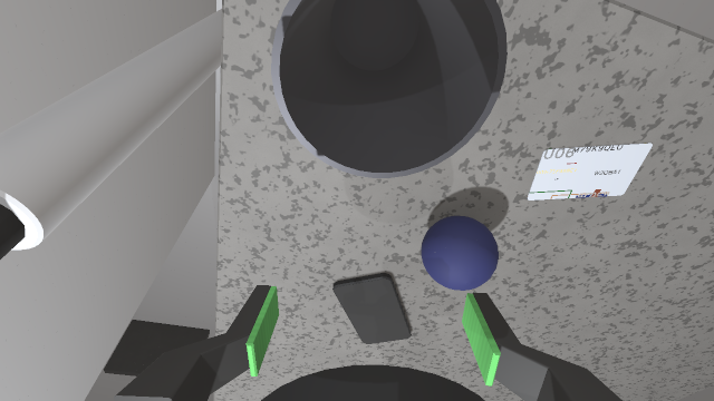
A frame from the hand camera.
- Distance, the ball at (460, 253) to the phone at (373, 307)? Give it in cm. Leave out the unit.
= 17.4
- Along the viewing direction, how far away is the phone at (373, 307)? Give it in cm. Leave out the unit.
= 39.4
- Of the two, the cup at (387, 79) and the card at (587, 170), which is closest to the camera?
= cup
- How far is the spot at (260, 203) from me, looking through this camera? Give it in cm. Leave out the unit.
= 29.6
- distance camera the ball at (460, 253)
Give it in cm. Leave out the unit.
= 25.9
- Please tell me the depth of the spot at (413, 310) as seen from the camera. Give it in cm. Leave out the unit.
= 41.3
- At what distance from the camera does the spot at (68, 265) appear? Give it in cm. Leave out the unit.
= 56.4
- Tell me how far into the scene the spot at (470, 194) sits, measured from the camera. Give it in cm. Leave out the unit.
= 29.1
